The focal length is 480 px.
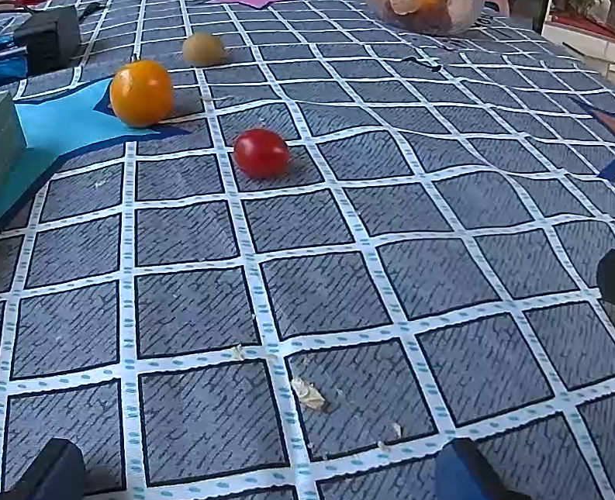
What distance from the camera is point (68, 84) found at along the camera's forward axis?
0.932 ft

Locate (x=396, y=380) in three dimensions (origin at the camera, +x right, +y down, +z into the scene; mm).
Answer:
(26, 37, 132)

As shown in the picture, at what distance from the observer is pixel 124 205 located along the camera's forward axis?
18.2 centimetres

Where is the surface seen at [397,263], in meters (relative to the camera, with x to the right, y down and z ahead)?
(0.032, 0.004, 0.168)

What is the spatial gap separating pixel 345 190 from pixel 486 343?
0.288 ft

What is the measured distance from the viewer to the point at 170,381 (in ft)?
0.411

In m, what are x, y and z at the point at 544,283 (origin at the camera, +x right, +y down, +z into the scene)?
(0.093, 0.010, 0.169)

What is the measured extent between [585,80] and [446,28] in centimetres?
13.7

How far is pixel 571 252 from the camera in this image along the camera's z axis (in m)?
0.184

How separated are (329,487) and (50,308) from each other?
0.106 metres

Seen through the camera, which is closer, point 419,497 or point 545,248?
point 419,497

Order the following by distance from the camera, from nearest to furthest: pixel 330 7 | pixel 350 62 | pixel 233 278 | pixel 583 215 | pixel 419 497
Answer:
pixel 419 497
pixel 233 278
pixel 583 215
pixel 350 62
pixel 330 7

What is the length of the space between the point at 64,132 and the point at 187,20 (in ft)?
0.724

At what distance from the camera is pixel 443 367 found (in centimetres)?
13.7

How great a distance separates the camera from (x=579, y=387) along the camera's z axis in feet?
0.439

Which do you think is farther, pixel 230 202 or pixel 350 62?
pixel 350 62

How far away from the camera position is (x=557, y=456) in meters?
0.115

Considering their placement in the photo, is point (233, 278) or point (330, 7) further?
point (330, 7)

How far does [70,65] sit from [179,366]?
0.299 metres

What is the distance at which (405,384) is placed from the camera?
13.1cm

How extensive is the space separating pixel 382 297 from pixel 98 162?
0.145 meters

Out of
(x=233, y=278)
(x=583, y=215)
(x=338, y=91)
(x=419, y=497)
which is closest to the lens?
(x=419, y=497)

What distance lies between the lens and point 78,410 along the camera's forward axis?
11.6 cm
